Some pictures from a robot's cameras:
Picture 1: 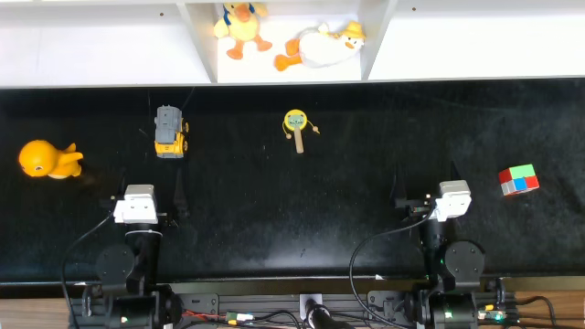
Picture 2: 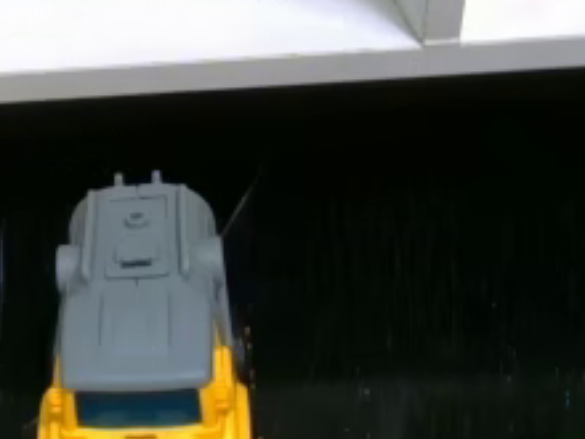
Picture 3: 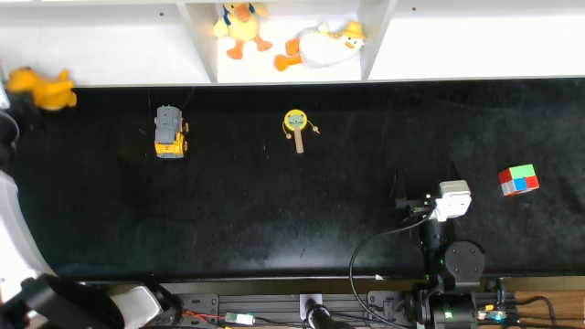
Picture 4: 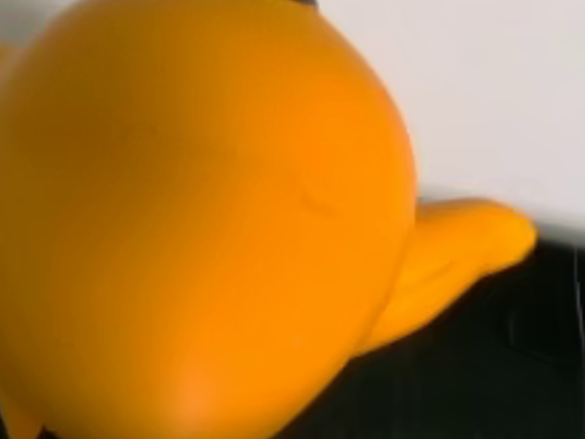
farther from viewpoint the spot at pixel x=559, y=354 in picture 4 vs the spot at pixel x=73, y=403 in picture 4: spot at pixel x=559, y=354 in picture 4
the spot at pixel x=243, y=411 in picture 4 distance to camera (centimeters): 8
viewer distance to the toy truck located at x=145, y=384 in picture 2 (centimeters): 22
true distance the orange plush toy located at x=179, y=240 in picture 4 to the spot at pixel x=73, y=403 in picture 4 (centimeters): 2
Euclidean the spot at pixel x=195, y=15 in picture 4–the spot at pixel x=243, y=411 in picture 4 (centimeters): 4
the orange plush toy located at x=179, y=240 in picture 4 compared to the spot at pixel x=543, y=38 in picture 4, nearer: orange plush toy located at x=179, y=240 in picture 4
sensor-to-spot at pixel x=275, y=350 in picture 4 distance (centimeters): 8
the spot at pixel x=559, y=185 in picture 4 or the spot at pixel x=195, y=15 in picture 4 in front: spot at pixel x=195, y=15 in picture 4
